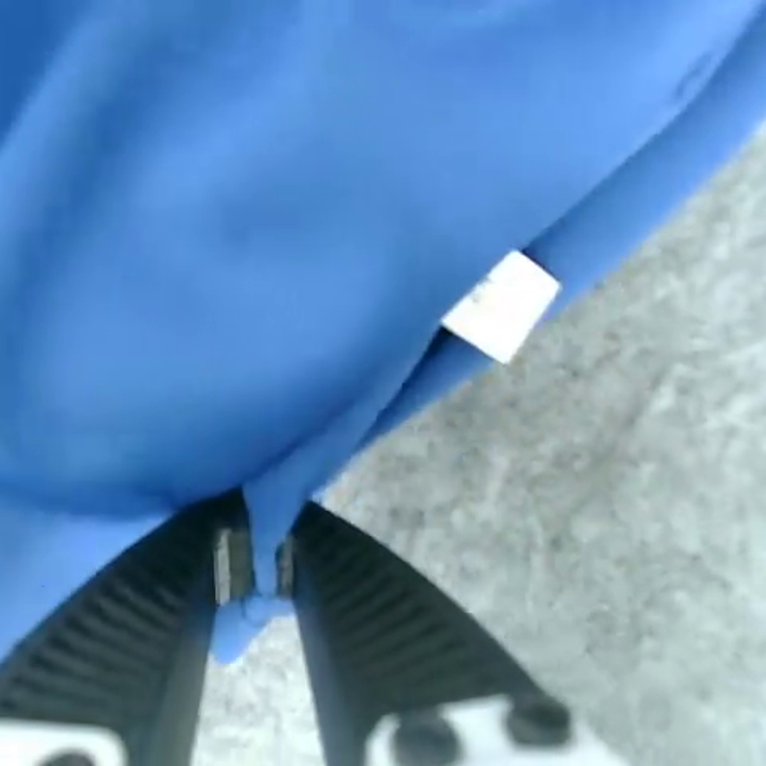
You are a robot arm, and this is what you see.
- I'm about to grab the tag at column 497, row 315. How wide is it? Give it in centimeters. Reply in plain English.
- A grasp on the tag at column 497, row 315 requires a jaw opening of about 1.6 cm.
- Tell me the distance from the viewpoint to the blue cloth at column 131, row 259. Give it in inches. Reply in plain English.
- The z-distance from the camera to the blue cloth at column 131, row 259 is 4.8 in.
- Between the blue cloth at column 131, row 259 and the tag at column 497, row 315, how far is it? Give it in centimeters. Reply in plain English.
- A straight line from the tag at column 497, row 315 to the blue cloth at column 131, row 259 would be 6.2 cm long.
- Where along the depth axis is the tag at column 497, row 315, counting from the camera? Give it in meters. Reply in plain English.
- The tag at column 497, row 315 sits 0.120 m from the camera.
